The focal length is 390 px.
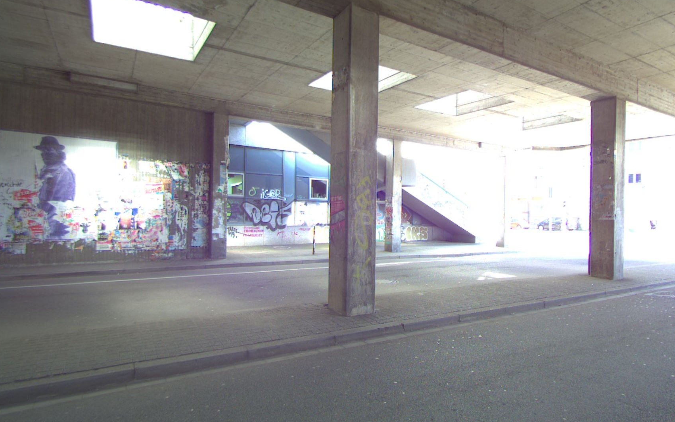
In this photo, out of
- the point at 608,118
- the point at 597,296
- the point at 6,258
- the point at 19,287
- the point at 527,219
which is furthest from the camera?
the point at 527,219

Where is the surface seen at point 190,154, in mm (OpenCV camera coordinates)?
(-4525, -1683, 12171)

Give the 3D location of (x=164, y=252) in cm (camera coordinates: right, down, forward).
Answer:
(-517, 121, 1184)

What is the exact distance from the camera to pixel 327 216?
5.52 metres

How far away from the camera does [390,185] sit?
52.0ft

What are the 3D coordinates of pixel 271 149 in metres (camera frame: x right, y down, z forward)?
(-2.87, -2.58, 17.15)

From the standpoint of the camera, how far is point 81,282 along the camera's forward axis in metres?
8.03

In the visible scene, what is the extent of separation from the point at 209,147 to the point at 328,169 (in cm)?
789

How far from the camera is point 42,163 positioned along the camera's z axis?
10361 millimetres

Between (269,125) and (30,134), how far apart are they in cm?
856

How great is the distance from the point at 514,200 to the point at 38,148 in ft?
181

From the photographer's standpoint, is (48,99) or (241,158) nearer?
(48,99)

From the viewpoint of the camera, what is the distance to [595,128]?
9040 millimetres

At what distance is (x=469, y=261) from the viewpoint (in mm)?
12391

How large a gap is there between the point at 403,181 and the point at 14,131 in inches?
515

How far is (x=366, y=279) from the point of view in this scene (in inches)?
342

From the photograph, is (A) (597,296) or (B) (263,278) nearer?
(A) (597,296)

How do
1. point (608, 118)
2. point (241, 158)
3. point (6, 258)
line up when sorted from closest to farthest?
point (608, 118) → point (6, 258) → point (241, 158)

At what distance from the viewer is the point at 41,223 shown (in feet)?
34.0

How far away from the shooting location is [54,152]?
10490 millimetres

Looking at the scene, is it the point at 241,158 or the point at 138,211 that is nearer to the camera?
the point at 138,211

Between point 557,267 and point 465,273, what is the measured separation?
3149 mm

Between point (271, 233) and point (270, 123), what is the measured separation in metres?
4.54
